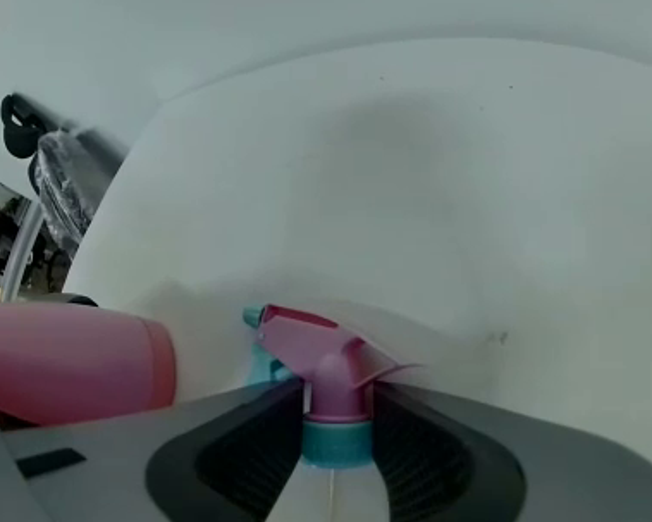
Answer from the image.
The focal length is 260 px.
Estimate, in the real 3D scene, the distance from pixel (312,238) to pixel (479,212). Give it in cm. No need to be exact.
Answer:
9 centimeters
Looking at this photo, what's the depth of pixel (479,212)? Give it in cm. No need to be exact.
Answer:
12 centimeters
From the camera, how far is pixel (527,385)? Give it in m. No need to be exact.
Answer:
0.09 meters
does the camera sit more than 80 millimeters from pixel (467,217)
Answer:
yes
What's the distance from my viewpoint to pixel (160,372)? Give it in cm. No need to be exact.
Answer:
16 centimeters
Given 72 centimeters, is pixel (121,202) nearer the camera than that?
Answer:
yes
